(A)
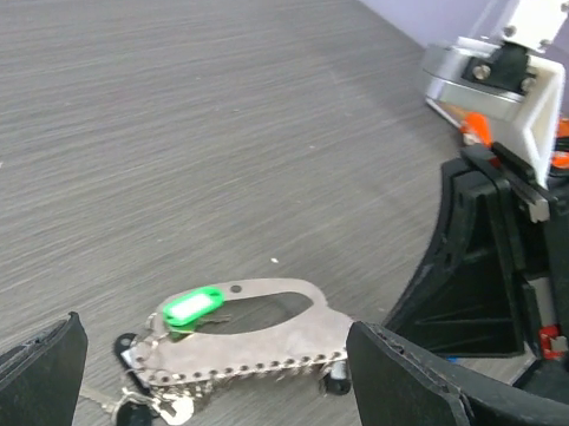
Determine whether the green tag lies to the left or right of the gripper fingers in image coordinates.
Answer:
Left
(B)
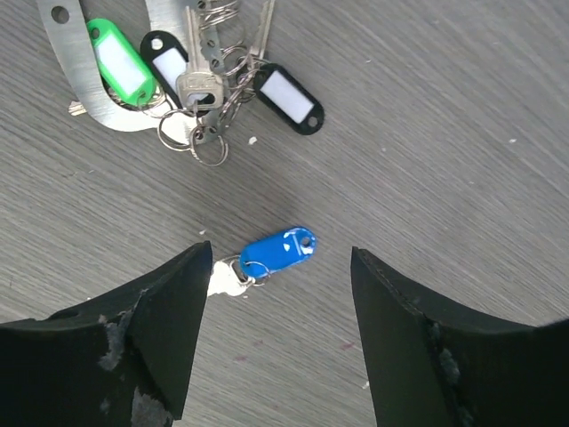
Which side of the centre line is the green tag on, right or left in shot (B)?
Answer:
Left
